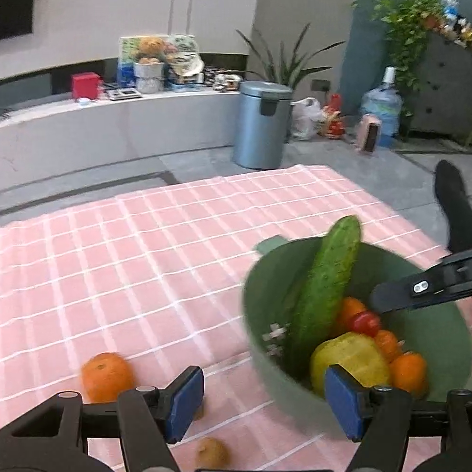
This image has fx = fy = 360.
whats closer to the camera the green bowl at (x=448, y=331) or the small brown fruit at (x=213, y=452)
the small brown fruit
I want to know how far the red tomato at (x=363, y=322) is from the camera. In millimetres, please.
292 mm
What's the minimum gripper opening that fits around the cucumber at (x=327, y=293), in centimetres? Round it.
3 cm
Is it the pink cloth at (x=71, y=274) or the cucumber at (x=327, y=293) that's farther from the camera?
the pink cloth
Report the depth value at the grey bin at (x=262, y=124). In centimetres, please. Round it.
146 cm
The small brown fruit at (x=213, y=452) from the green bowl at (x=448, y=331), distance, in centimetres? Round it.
22 cm
